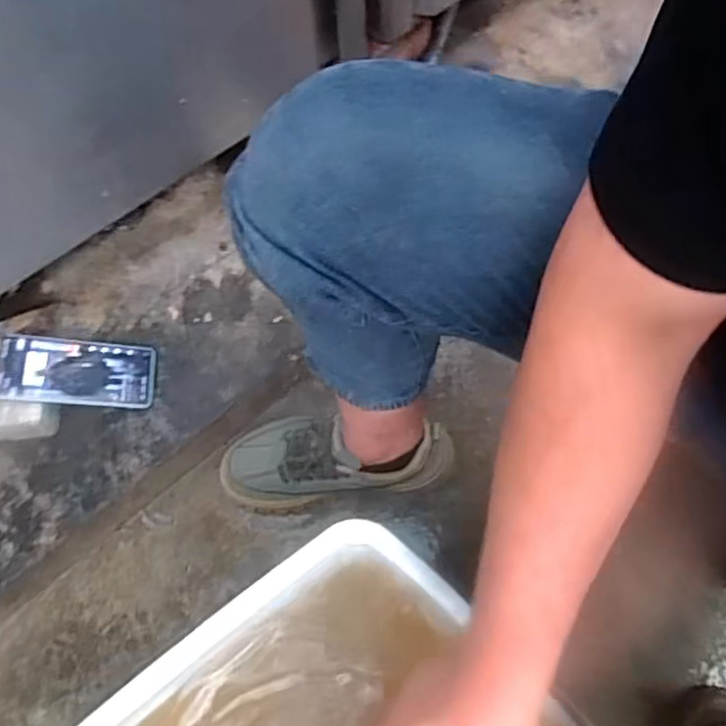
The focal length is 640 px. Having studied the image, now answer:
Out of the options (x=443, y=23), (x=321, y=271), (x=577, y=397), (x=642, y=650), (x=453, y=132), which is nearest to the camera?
(x=577, y=397)

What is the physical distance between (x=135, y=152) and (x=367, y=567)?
0.48 meters

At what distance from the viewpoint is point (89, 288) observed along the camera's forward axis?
848 millimetres

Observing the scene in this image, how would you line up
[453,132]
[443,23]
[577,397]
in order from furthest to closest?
[443,23] → [453,132] → [577,397]

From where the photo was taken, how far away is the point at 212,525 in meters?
0.83

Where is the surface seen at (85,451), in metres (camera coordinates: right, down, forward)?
(-0.322, 0.100, 0.765)

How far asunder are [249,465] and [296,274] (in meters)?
0.38

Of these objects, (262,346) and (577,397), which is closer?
(577,397)

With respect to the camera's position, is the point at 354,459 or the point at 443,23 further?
the point at 443,23

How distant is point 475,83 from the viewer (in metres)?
0.41

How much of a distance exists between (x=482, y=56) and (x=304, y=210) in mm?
761

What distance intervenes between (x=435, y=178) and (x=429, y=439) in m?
0.41

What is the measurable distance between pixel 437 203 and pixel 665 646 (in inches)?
25.71

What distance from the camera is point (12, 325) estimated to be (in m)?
0.77

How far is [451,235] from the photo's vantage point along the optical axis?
0.39 m

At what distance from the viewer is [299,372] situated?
808mm

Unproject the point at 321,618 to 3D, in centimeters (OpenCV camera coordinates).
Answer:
(-3.3, 21.2, 54.7)

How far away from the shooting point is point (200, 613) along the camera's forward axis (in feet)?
2.59

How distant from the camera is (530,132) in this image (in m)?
0.39

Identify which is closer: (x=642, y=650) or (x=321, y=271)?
(x=321, y=271)

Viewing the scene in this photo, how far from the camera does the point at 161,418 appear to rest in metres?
0.77

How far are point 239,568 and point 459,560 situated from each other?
273mm

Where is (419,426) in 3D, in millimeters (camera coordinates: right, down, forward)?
(64, 67, 702)
